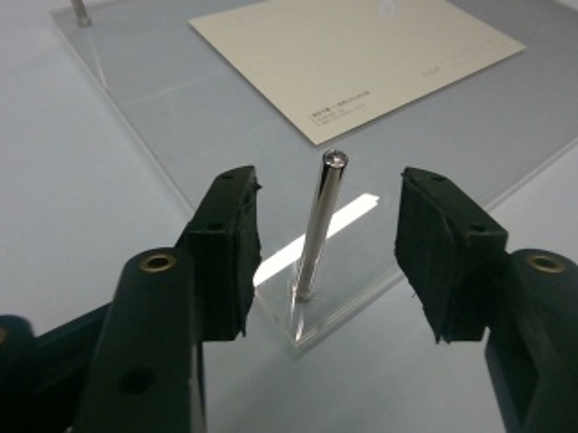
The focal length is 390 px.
- tall upright steel pin position in the image: 320,224
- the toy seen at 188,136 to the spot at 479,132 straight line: can't see any toy
